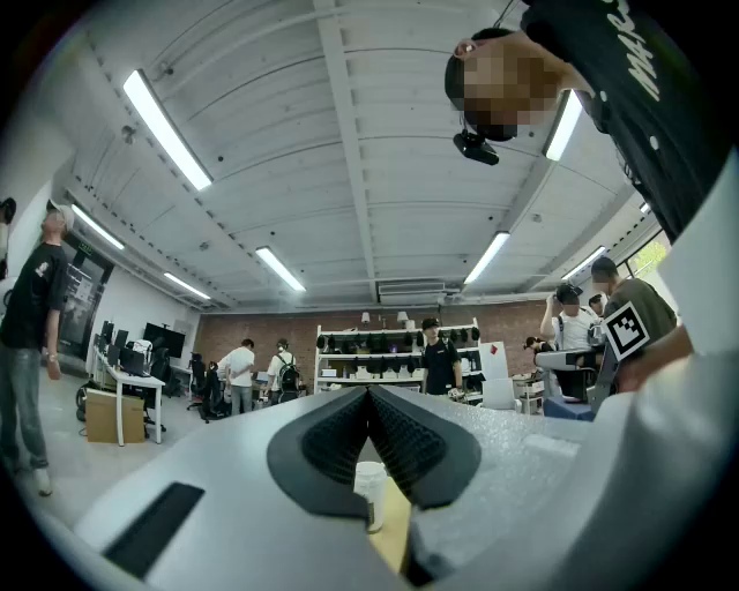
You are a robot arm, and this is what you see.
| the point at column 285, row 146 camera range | 4.0 ft |
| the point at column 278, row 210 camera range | 6.2 ft |
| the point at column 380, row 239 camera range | 8.1 ft |
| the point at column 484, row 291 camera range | 12.8 ft |
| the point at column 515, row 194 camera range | 5.2 ft |
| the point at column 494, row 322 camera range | 11.7 ft |
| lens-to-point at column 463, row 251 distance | 8.8 ft |
